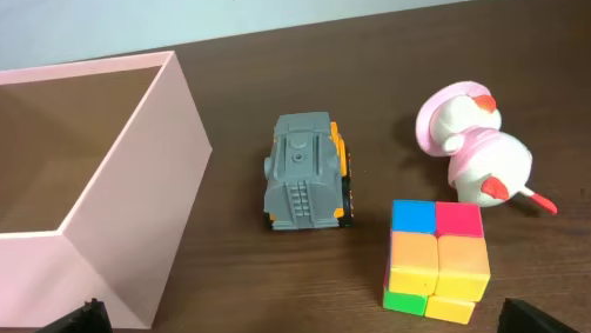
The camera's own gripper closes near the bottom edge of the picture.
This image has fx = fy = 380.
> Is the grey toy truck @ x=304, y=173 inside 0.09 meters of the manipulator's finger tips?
no
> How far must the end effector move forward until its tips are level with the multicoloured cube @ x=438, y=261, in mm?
approx. 92 millimeters
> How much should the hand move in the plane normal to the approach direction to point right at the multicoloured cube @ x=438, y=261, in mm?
right by 74 millimeters; down by 48 millimeters
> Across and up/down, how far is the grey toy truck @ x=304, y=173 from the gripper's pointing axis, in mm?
right by 5 millimeters; down by 21 millimeters
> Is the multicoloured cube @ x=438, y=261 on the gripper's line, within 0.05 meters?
no
